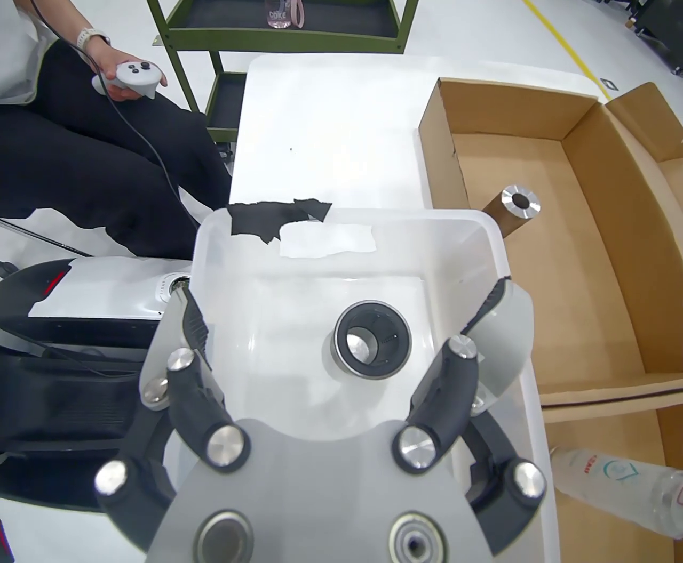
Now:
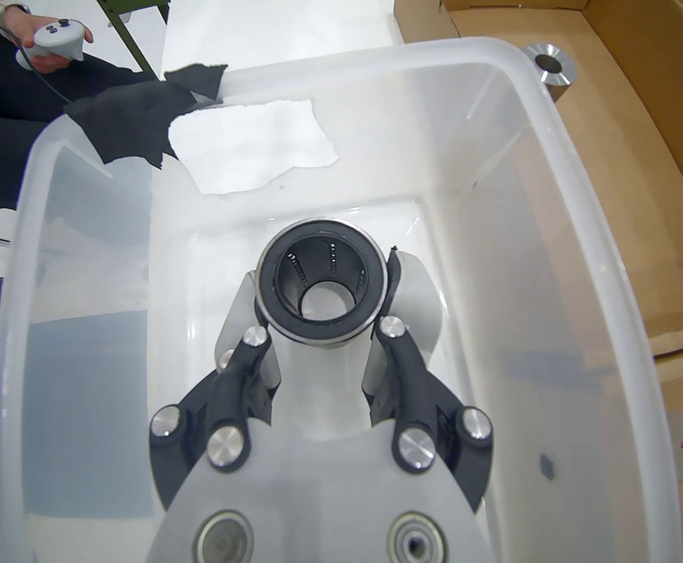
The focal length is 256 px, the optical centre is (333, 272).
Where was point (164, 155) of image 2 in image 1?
[274, 238]
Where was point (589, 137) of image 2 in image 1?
[548, 245]
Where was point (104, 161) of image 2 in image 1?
[232, 233]
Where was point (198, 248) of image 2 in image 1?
[259, 288]
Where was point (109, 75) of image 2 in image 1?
[171, 115]
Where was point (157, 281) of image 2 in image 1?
[225, 309]
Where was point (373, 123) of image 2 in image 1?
[404, 237]
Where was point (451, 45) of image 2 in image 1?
[456, 210]
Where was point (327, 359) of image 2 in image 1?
[347, 383]
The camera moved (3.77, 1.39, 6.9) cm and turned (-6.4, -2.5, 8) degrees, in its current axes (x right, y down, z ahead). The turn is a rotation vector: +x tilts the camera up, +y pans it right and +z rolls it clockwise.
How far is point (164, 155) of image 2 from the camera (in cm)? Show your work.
In image 1: (274, 238)
Lens distortion: small
With the camera's turn undone = (274, 238) rotated by (6.4, 2.5, -8) degrees = (278, 217)
Disparity in x = 278 - 164 = 114 px
Pixels from centre = 278 - 333 = -55 px
Depth = (focal length × move right - pixels from centre × move ahead) / disparity = (256 × 3.77 - (-55) × 6.9) / 114 = (965.12 - (-379.5)) / 114 = 1344.62 / 114 = 11.8 cm
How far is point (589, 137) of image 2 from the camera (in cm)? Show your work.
In image 1: (548, 245)
Lens distortion: too large to triangulate
Depth ≈ 18.1 cm
